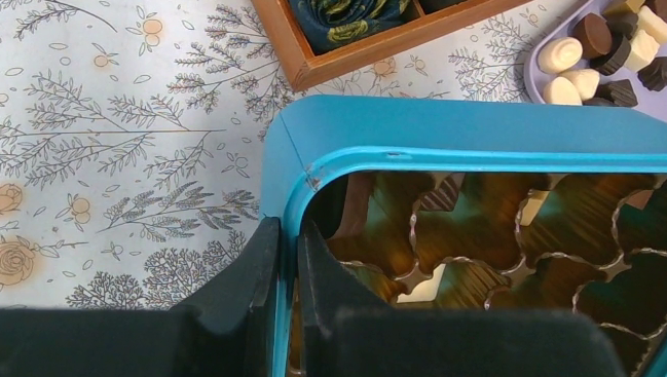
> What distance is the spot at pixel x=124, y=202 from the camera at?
27.4 cm
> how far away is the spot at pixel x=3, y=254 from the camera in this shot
25.1 cm
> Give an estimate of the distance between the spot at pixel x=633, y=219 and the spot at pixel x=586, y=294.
3.9 cm
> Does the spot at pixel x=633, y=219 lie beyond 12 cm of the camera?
yes
